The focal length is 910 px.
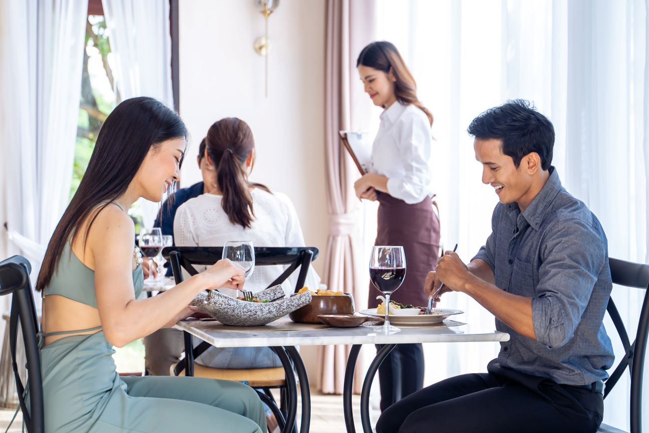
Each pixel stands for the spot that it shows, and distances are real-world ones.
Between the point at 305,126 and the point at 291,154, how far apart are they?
7.0 inches

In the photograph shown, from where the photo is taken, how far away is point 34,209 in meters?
4.92

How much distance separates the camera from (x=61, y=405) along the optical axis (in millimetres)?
1873

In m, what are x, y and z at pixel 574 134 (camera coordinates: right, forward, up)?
(0.82, 2.96, 0.27)

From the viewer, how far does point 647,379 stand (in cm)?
268

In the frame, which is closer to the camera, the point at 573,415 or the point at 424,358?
the point at 573,415

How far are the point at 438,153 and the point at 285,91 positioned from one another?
51.9 inches

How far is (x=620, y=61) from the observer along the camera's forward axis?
2809 mm

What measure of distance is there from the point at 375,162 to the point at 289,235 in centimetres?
69

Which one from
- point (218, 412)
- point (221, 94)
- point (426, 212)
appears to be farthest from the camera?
point (221, 94)

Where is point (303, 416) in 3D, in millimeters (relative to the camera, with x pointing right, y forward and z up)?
(-48, 2154, -471)

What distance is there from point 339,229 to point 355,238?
10 centimetres

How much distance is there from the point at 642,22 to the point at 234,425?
5.60 feet

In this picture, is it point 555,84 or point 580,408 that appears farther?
point 555,84

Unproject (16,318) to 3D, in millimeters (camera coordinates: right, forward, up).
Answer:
(-652, 1955, -215)

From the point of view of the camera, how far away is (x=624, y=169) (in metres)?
2.81

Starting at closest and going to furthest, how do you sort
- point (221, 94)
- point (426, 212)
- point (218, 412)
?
1. point (218, 412)
2. point (426, 212)
3. point (221, 94)

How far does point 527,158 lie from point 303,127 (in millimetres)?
3209

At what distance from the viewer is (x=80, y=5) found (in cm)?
502

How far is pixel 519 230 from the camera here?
7.24 feet

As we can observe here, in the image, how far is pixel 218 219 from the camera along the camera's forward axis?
10.2 ft

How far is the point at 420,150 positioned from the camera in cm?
360

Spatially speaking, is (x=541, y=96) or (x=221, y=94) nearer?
(x=541, y=96)
